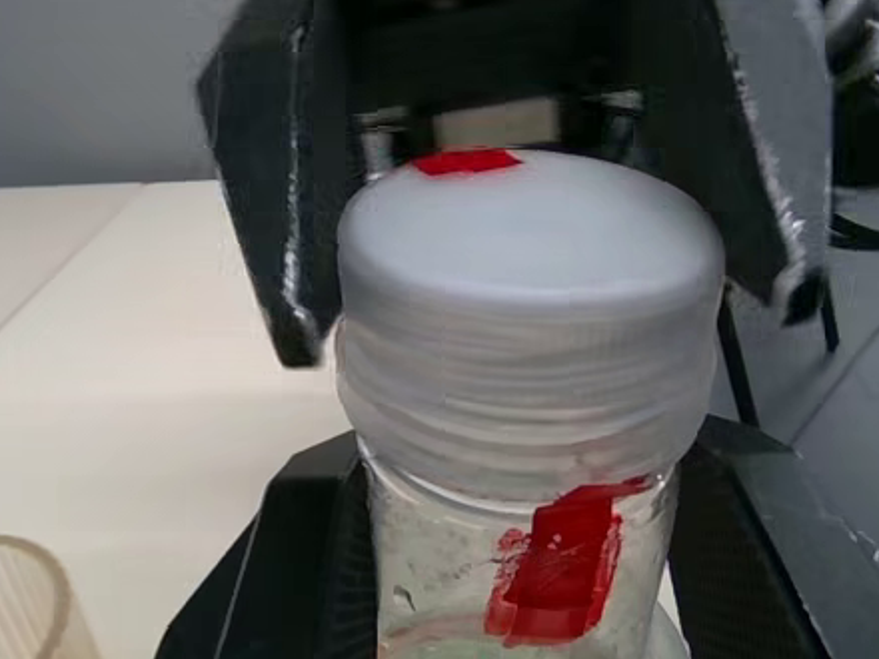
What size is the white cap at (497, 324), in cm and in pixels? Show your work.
True size: about 3.3 cm
Edges: (344, 322), (714, 329)
Apparent size = sqrt((714 - 344)^2 + (329 - 322)^2) = 370 px
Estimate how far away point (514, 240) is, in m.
0.07
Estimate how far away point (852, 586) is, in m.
0.06
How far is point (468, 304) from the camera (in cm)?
6.3
